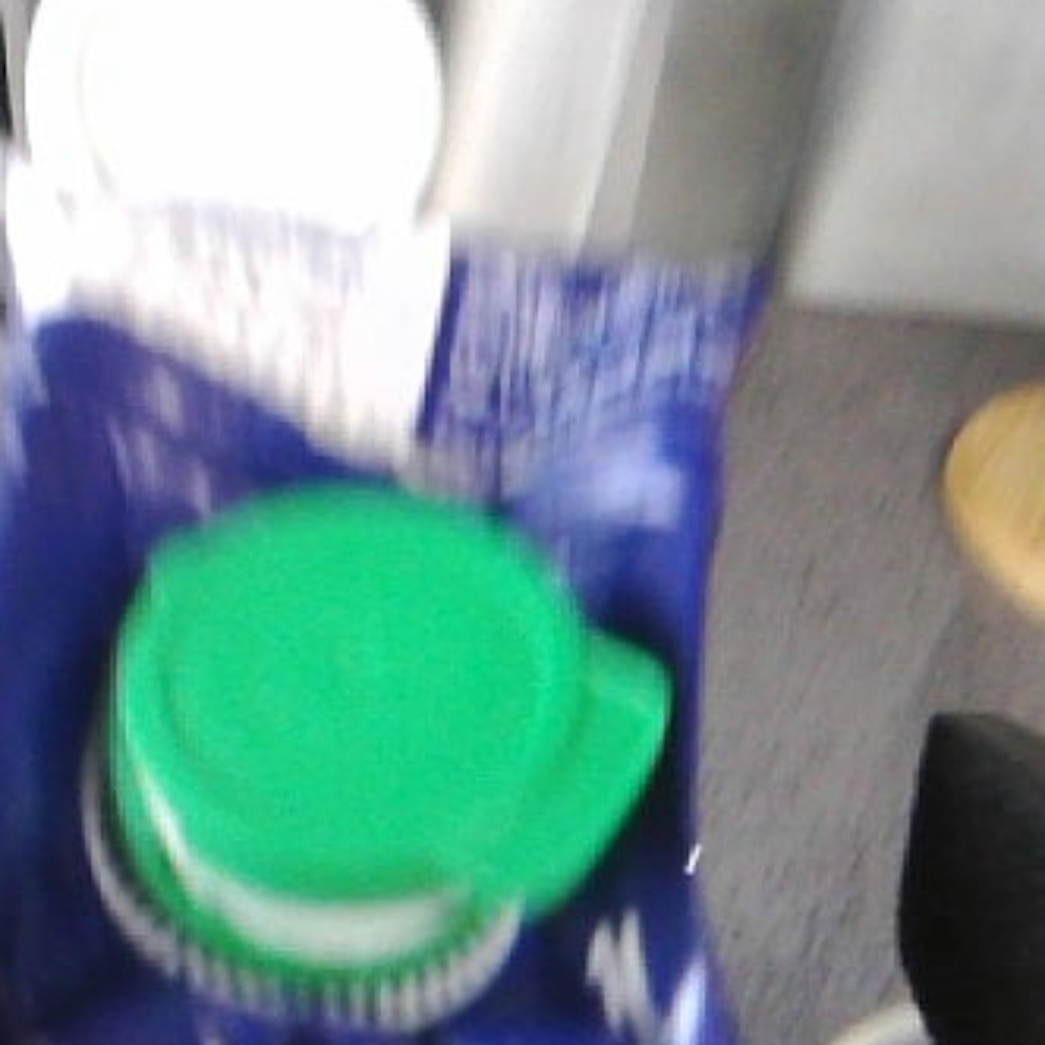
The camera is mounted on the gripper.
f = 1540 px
Operator: Quick check: the green cap located at [366, 734] wider than 67 millimetres?
Robot: nope
Operator: How much distance lies between the milk located at [347, 797] and the green cap located at [366, 734], point to point? Answer in millimeters.
Robot: 4
Operator: How far does the camera sit from the green cap located at [366, 734]? Answer in millimeters.
Robot: 98
